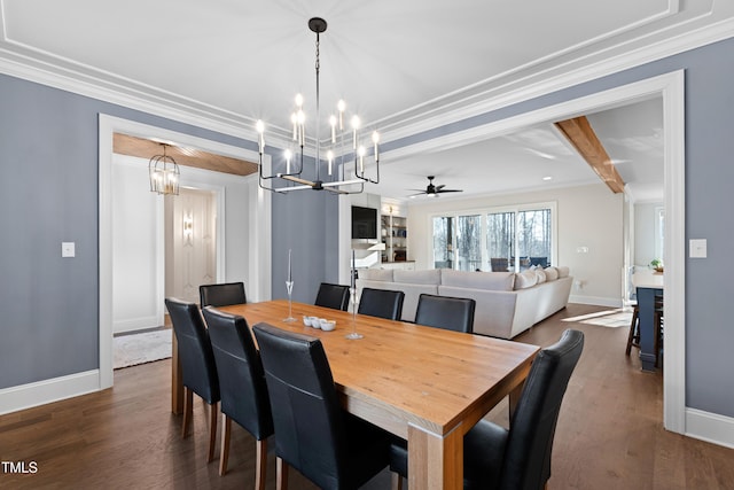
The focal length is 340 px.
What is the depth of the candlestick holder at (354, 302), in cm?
190.6
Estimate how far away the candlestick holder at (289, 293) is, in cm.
233.2
